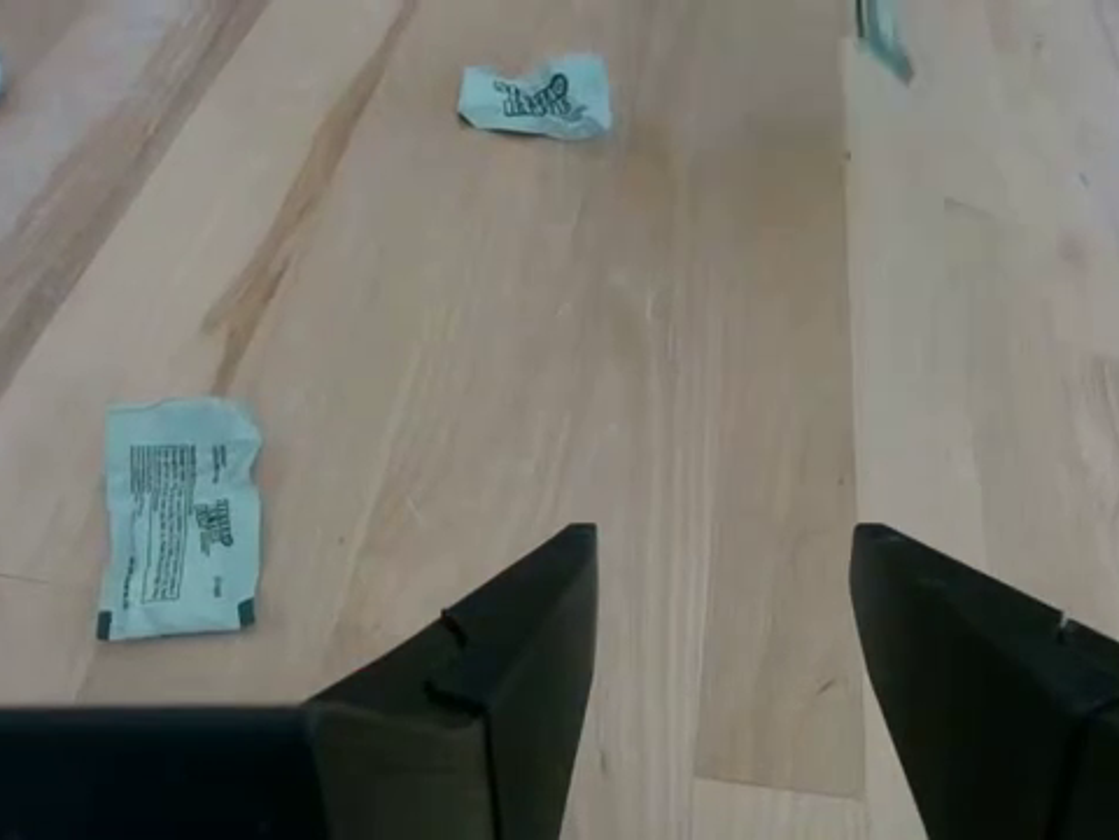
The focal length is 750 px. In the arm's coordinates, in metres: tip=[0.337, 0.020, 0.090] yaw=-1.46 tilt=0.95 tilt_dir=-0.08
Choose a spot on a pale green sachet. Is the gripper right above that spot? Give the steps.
Pale green sachet: pixel (183, 442)
Going straight down, the gripper lands at: (594, 698)
Error right in the picture ~ -0.110 m
Error up in the picture ~ 0.053 m
Picture right, in the arm's axes = (cos(yaw), sin(yaw)) = (cos(-1.46), sin(-1.46)) = (0.111, -0.994)
Picture up, in the arm's axes = (-sin(yaw), cos(yaw)) = (0.994, 0.111)
Move = error right * picture right + error up * picture up = -0.110 * (0.111, -0.994) + 0.053 * (0.994, 0.111) = (0.040, 0.115) m
Target = tip + move = (0.337, 0.020) + (0.040, 0.115) = (0.377, 0.135) m
Length of the move = sqrt(0.040**2 + 0.115**2) = 0.122 m
Lined up (within 0.02 m)? 0.122 >= 0.02, so no
